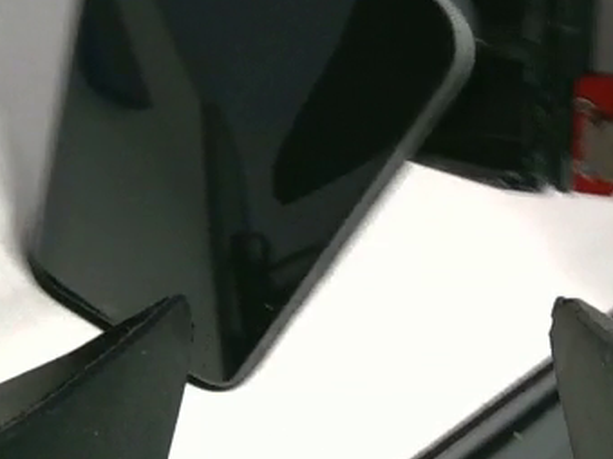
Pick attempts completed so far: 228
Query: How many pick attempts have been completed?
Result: 228 pick attempts
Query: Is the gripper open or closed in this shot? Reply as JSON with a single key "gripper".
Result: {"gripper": "open"}
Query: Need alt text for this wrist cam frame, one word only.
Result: Phone
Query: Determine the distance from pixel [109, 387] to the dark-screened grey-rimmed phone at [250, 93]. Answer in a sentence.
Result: Measured in 3D, the distance from pixel [109, 387] to the dark-screened grey-rimmed phone at [250, 93] is 0.071 metres.
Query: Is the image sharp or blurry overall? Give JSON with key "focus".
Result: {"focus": "blurry"}
